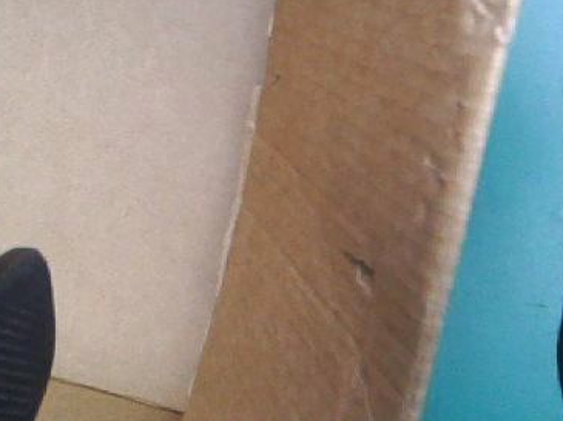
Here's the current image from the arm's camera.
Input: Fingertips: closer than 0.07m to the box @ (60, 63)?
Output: no
